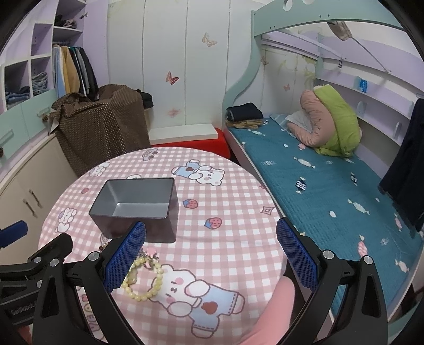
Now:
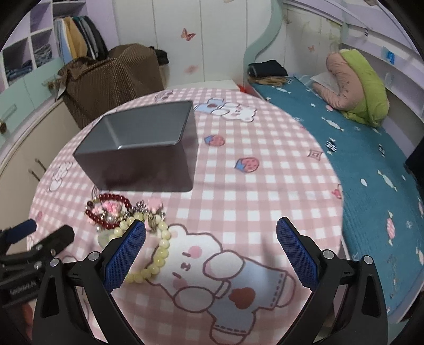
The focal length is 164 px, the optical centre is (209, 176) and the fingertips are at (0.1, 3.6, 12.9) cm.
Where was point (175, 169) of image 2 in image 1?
[163, 227]
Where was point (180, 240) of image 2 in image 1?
[169, 273]
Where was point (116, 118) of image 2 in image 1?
[117, 184]
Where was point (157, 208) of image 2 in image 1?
[153, 254]
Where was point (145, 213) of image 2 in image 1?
[146, 257]
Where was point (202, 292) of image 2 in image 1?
[184, 304]
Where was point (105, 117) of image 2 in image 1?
[108, 181]
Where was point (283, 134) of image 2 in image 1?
[243, 195]
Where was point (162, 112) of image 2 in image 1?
[152, 184]
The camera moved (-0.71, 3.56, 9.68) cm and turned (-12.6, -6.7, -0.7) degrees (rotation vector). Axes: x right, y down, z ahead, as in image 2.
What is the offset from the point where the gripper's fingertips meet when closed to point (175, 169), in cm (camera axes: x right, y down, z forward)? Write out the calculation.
Same point in image 1: (163, 227)
Lens distortion: too large to triangulate
Depth ≈ 16.1 cm
Right of the camera = (x − centre x) × depth / focal length = (175 − 209) × 16.1 / 164 = -3.3 cm
Down from the camera = (y − centre y) × depth / focal length = (169 − 176) × 16.1 / 164 = -0.7 cm
From the fingertips = (right, down, depth) − fingertips = (-3.3, -0.7, 16.1) − (0.1, 3.6, 12.9) = (-3.4, -4.3, 3.2) cm
If I closed now, would that point be between the fingertips? no
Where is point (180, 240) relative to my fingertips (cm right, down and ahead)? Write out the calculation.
Same point in image 1: (169, 273)
Lens distortion: too large to triangulate
Depth ≈ 15.0 cm
Right of the camera ≈ -2.7 cm
Down from the camera ≈ 6.2 cm
From the fingertips = (right, down, depth) − fingertips = (-2.7, 6.2, 15.0) − (0.1, 3.6, 12.9) = (-2.8, 2.6, 2.1) cm
If I closed now, would that point be between the fingertips? no
